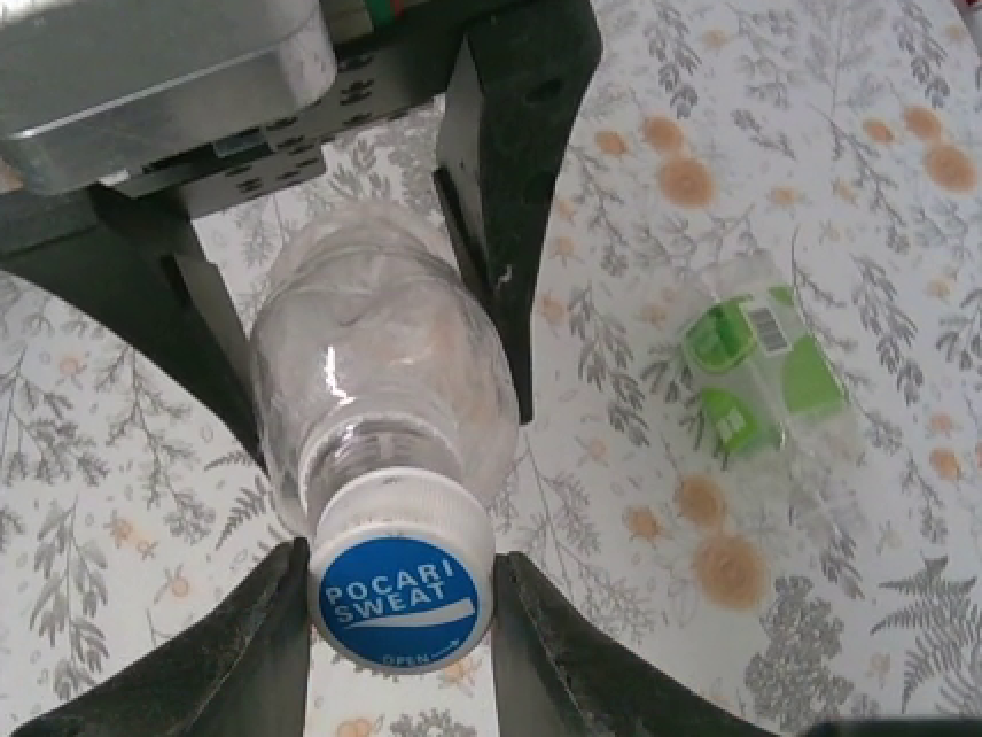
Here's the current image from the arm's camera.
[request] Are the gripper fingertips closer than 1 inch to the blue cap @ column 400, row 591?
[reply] yes
